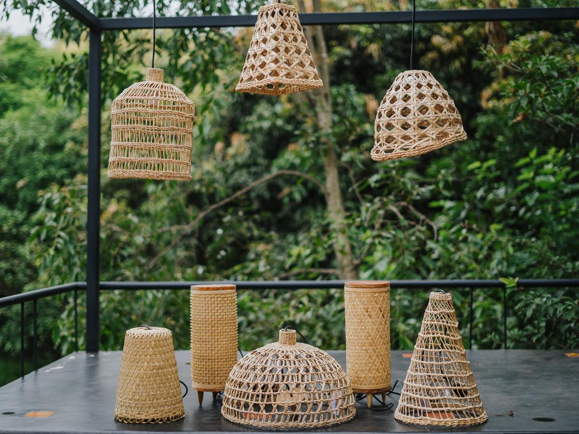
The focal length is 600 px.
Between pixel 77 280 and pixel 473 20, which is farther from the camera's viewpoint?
pixel 77 280

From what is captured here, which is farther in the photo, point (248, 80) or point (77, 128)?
point (77, 128)

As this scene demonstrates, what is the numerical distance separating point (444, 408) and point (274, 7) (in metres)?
1.65

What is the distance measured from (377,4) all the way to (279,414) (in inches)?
210

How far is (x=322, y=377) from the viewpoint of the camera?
7.32 ft

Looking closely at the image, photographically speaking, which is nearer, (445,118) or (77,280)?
(445,118)

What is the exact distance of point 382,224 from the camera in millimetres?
5789

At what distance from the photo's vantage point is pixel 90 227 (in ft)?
11.7

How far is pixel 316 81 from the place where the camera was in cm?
230

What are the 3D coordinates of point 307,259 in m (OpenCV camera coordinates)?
(0.15, 0.35, 5.06)

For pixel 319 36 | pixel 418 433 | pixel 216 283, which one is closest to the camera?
pixel 418 433

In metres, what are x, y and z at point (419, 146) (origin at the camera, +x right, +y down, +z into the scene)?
(0.48, -0.26, 2.22)

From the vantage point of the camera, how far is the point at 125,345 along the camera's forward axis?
2357 millimetres

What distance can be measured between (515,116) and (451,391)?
2828mm

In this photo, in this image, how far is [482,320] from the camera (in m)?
4.57

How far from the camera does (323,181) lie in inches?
249

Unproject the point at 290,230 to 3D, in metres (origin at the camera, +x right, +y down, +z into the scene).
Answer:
(0.01, 0.16, 7.48)

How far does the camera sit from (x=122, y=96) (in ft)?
8.48

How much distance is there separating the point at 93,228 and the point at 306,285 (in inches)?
51.8

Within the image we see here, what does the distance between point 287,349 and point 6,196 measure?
8004 mm

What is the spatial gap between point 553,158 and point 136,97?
3.49 m

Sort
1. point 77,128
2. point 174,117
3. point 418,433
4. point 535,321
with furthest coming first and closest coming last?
point 77,128 > point 535,321 > point 174,117 > point 418,433

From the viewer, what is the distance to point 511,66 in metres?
4.34
